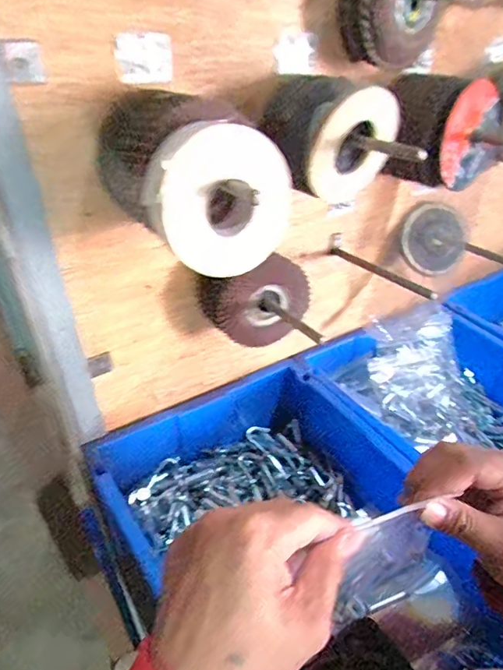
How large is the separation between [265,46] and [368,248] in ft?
0.922

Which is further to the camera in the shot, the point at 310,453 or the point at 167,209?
the point at 310,453

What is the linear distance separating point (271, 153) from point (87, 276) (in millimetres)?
204

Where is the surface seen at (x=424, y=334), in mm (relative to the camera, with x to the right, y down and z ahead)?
(265, 1, 694)

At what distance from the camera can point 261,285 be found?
46.0cm

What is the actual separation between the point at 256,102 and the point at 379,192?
0.226 meters

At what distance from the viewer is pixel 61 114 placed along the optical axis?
0.348 m

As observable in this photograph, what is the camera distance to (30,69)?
1.069 feet

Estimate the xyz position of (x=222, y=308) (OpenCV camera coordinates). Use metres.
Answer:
(-0.028, -0.025, 0.464)

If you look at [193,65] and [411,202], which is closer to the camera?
[193,65]

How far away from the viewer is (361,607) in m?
0.332

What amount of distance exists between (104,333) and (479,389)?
0.558 metres

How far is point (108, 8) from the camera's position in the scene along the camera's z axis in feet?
1.088

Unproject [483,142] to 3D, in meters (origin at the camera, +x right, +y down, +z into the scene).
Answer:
(0.236, -0.194, 0.471)

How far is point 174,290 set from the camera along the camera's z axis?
47.3 centimetres

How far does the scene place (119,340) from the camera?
0.470 meters

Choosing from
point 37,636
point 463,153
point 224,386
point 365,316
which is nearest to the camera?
point 463,153

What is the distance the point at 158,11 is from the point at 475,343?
23.01 inches

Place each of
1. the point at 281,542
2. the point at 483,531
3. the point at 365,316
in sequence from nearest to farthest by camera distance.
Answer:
the point at 281,542 → the point at 483,531 → the point at 365,316

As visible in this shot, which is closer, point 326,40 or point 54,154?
point 54,154

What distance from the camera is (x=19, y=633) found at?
1516 mm

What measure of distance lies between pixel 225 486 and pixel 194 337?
0.196 meters

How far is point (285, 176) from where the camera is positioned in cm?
33.3
